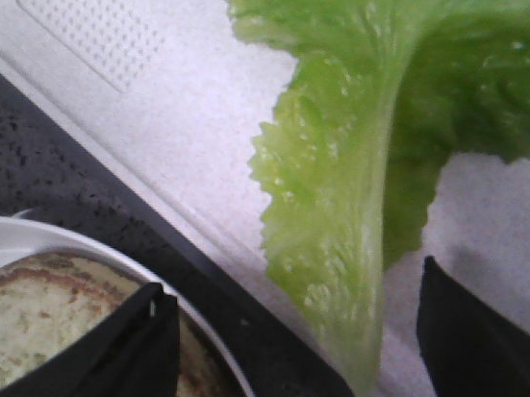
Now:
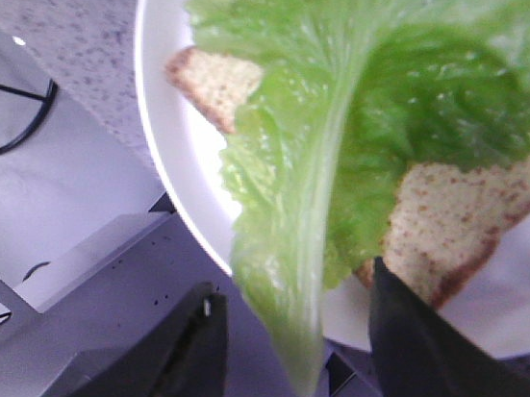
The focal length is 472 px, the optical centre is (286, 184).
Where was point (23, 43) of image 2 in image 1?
out of view
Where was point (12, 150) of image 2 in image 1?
out of view
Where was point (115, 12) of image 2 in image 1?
out of view
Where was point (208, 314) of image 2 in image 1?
on the gripper
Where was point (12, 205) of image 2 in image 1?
out of view
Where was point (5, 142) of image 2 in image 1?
out of view
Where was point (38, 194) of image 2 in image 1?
out of view
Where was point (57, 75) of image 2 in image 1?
out of view
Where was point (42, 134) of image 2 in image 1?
out of view
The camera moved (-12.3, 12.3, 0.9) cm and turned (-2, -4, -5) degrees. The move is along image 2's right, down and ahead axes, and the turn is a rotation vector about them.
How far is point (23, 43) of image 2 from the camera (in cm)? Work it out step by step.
Match in image 1: out of view, so can't triangulate
Depth: about 18.6 cm
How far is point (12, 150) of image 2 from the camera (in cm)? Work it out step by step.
Match in image 1: out of view, so can't triangulate
Depth: about 115.8 cm
